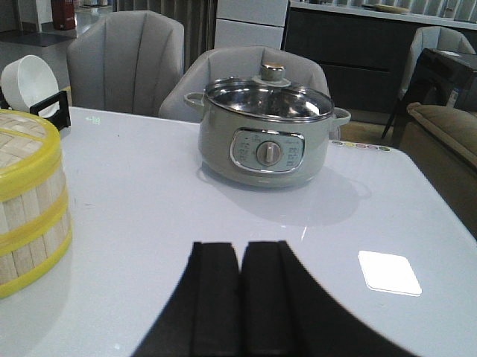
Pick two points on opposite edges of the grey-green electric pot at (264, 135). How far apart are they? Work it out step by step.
Physical span ≈ 18.3 cm
Edge pixels: (263, 186), (268, 82)
Span in the image = √((268 − 263)² + (186 − 82)²) = 104 px
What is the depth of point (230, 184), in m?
0.656
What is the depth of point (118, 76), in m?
1.513
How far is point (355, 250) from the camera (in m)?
0.527
